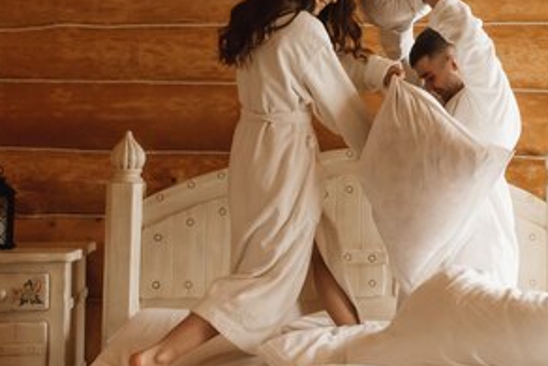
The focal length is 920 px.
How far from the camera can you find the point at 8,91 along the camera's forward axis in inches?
157

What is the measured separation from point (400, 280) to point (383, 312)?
1.14 meters

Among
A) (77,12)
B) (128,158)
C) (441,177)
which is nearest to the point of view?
(441,177)

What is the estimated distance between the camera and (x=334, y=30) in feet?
8.67

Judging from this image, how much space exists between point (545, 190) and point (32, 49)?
222 centimetres

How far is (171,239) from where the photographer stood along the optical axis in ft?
11.9

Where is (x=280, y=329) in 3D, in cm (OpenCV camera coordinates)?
(2, 38, 246)

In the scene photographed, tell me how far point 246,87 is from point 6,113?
1787 millimetres

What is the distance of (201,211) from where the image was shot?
3621 mm

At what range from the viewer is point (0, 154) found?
4001mm

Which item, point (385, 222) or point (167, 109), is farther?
point (167, 109)

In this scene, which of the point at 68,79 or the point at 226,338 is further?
the point at 68,79

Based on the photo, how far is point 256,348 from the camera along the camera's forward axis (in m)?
2.39

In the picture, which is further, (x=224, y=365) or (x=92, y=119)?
(x=92, y=119)

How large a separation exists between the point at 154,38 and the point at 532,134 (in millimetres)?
1643

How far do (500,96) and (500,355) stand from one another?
1.03 meters

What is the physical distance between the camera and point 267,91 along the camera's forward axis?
248 cm

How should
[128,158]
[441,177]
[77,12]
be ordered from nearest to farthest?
[441,177] < [128,158] < [77,12]

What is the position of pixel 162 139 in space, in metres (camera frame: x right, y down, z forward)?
(-0.46, -0.18, 3.94)

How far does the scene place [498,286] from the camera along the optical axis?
196cm

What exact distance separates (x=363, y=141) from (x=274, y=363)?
66 cm

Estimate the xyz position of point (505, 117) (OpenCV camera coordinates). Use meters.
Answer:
(0.68, -0.19, 2.66)

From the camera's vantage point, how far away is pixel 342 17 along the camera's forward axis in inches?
105
